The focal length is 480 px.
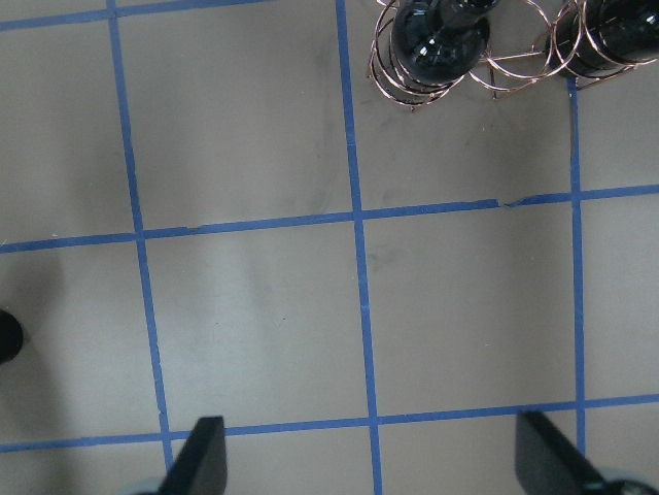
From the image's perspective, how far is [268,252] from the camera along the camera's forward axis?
532mm

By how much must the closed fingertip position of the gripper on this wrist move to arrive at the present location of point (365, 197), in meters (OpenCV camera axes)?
(0.021, -0.111, 0.363)

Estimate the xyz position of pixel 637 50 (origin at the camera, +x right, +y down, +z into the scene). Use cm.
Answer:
(23.3, -15.0, 36.4)

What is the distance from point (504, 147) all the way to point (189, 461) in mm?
479

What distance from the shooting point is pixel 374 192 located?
20.53 inches

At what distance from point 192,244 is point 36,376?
24.7 cm

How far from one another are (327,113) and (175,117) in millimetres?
165

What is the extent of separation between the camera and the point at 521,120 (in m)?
0.509

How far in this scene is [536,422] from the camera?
0.439ft

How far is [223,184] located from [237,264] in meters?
0.090

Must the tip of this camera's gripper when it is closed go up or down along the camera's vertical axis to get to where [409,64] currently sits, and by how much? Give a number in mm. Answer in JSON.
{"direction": "up", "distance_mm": 195}

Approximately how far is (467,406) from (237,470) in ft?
0.927

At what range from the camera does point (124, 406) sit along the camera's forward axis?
1.832 feet

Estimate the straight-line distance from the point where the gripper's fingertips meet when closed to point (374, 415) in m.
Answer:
0.419

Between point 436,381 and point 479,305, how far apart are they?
0.100m

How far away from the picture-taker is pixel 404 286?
0.534 metres

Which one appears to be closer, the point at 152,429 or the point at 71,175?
the point at 71,175

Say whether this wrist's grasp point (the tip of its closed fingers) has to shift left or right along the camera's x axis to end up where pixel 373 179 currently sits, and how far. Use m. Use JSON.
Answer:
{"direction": "right", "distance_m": 0.030}

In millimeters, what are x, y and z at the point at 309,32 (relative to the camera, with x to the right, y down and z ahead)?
(-28, -224, 502)

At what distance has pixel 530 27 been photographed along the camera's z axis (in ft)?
1.627

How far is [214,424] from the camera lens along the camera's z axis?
13.9 centimetres

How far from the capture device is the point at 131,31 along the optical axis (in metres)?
0.505

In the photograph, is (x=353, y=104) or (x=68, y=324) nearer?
(x=353, y=104)

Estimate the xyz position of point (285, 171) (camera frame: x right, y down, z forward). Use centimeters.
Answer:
(-5.5, -7.9, 52.1)
